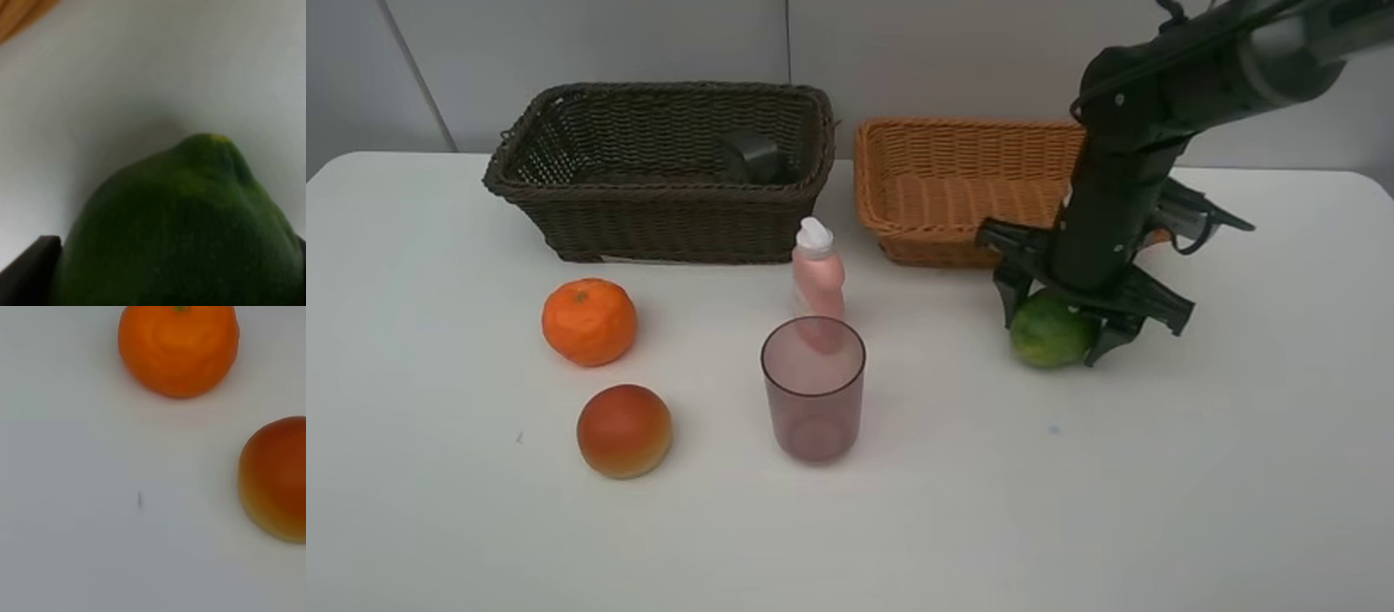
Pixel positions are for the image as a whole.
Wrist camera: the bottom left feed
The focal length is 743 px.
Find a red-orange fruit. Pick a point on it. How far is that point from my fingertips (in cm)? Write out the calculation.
Where the fingertips would meet: pixel (115, 586), depth ≈ 12.4 cm
Red-orange fruit: pixel (305, 478), depth ≈ 35.5 cm
Forward = object depth - fingertip depth = 35.5 - 12.4 = 23.1 cm
Right of the fingertips ≈ 9.6 cm
Down from the fingertips ≈ 0.5 cm
Total distance = √(forward² + right² + down²) = √(23.1² + 9.6² + 0.5²) = 25.0 cm
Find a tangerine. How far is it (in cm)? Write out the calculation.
Position in the image: (180, 336)
Edges: (118, 339), (239, 339)
Size in the image = 239 - 118 = 121 px
Physical size ≈ 6.8 cm
Distance from the camera = focal length × physical size / size in the image = 743 × 6.8 / 121 = 41.8 cm
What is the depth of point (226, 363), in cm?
41.9
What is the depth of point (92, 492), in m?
0.40
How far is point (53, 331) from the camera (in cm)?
46.6
